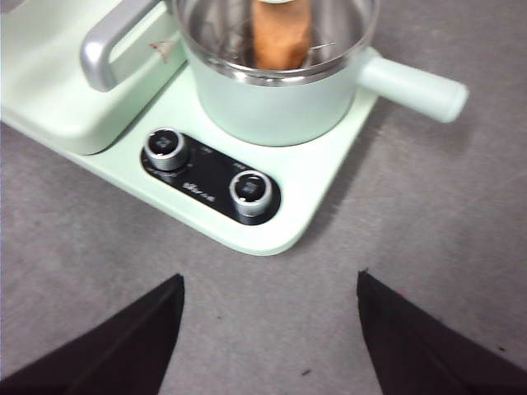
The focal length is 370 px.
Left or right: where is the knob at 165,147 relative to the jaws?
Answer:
left
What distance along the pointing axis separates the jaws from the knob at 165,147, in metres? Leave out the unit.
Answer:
0.202
